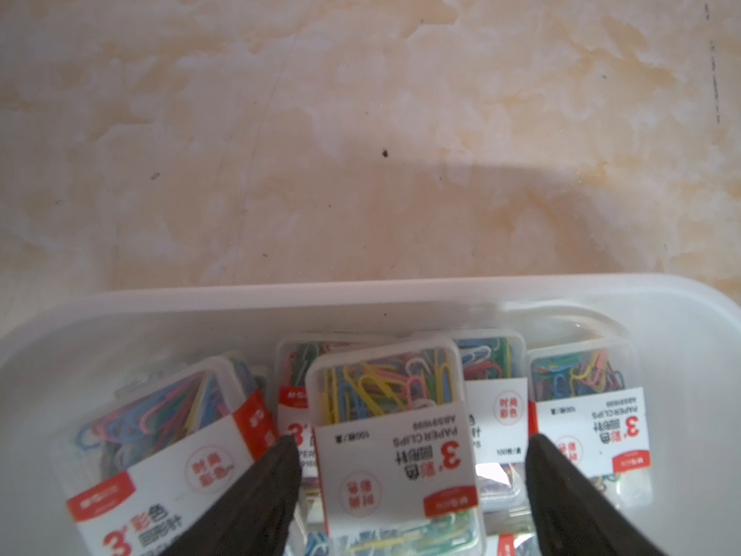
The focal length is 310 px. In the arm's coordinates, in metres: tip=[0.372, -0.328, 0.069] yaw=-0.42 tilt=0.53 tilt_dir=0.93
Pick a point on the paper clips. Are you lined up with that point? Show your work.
Paper clips: pixel (390, 409)
Going straight down, the gripper lands at: (409, 445)
Offset right in the picture ~ -0.005 m
Offset up in the picture ~ 0.010 m
Picture right, in the arm's axes = (cos(yaw), sin(yaw)) = (cos(-0.42), sin(-0.42)) = (0.913, -0.408)
Picture up, in the arm's axes = (-sin(yaw), cos(yaw)) = (0.408, 0.913)
Move = offset right * picture right + offset up * picture up = -0.005 * (0.913, -0.408) + 0.010 * (0.408, 0.913) = (0.000, 0.011) m
Goal = tip + move = (0.372, -0.328) + (0.000, 0.011) = (0.372, -0.317) m
Distance to move = sqrt(0.000**2 + 0.011**2) = 0.011 m
Lined up (within 0.02 m)? 0.011 < 0.02, so yes
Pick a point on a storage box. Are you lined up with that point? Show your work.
Storage box: pixel (682, 308)
Going straight down, the gripper lands at: (409, 445)
Offset right in the picture ~ 0.091 m
Offset up in the picture ~ 0.041 m
Picture right, in the arm's axes = (cos(yaw), sin(yaw)) = (cos(-0.42), sin(-0.42)) = (0.913, -0.408)
Picture up, in the arm's axes = (-sin(yaw), cos(yaw)) = (0.408, 0.913)
Move = offset right * picture right + offset up * picture up = 0.091 * (0.913, -0.408) + 0.041 * (0.408, 0.913) = (0.100, 0.000) m
Goal = tip + move = (0.372, -0.328) + (0.100, 0.000) = (0.472, -0.328) m
Distance to move = sqrt(0.100**2 + 0.000**2) = 0.100 m
Lined up (within 0.02 m)? 0.100 >= 0.02, so no
